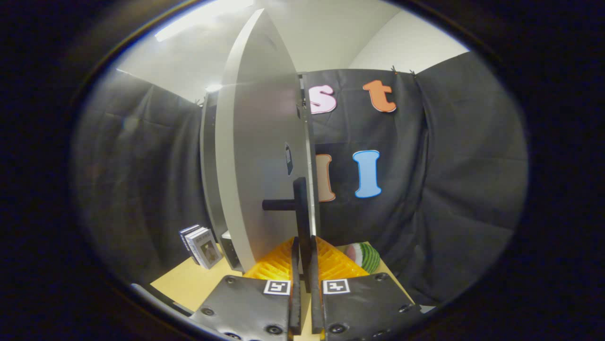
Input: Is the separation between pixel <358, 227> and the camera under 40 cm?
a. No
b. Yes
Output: a. No
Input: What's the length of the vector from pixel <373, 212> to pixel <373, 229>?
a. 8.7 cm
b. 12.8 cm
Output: b. 12.8 cm
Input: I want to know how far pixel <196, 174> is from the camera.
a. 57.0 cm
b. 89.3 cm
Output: b. 89.3 cm
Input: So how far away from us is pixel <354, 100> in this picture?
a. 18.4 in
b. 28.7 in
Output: b. 28.7 in
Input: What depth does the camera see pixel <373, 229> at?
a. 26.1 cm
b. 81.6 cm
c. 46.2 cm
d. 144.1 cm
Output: b. 81.6 cm
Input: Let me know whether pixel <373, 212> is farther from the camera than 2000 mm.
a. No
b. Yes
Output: a. No
